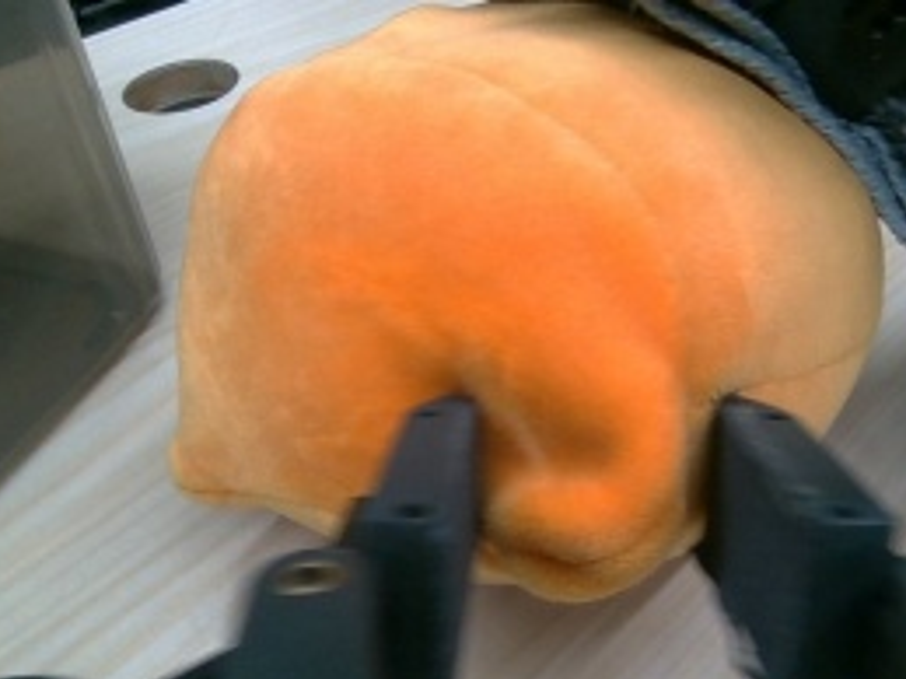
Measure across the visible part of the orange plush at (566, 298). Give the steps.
True size ≈ 10.7 cm
Endpoints: (195, 190), (850, 382)
Size in pixels = √((850 - 195)² + (382 - 190)²) = 683 px
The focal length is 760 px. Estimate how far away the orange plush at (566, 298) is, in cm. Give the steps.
Depth = focal length × true size / size in pixels = 760 × 10.7 / 683 = 11.9 cm
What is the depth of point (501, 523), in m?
0.106
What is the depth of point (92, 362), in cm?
21.3
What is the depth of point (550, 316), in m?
0.109
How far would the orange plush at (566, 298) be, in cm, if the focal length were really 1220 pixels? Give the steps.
Depth = focal length × true size / size in pixels = 1220 × 10.7 / 683 = 19.1 cm
